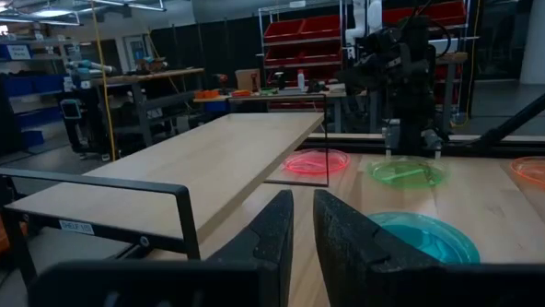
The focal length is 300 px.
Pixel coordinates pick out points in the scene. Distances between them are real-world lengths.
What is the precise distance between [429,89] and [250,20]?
3571 millimetres

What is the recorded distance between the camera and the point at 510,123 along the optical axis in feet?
2.00

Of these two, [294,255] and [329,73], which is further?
[329,73]

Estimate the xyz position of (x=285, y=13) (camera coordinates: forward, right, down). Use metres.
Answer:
(3.734, 0.170, -1.755)

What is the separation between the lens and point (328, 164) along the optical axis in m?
0.66

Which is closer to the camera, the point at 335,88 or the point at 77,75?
the point at 335,88

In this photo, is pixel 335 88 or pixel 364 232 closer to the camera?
pixel 364 232

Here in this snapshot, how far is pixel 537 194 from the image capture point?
48.2cm

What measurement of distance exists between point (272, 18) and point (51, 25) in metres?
3.17

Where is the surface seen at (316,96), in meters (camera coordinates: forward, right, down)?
(2.661, 0.392, -0.509)

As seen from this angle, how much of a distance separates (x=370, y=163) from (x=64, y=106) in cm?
372.2

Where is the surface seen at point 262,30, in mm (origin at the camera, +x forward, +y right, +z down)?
(3699, -117, -1516)

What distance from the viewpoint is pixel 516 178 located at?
543mm

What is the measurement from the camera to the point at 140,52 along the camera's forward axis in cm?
443.7

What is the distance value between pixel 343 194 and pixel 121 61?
472.9 centimetres

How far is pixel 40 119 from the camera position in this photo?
3.79m

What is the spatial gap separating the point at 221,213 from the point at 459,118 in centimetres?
345.7

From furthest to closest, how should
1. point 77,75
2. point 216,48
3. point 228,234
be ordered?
point 216,48 → point 77,75 → point 228,234

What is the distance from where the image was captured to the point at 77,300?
1.40 inches

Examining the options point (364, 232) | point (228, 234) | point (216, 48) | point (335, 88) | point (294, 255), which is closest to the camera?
point (364, 232)

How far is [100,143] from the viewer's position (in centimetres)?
337.7

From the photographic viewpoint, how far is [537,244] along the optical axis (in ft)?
1.20

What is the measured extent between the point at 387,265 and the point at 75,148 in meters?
4.23
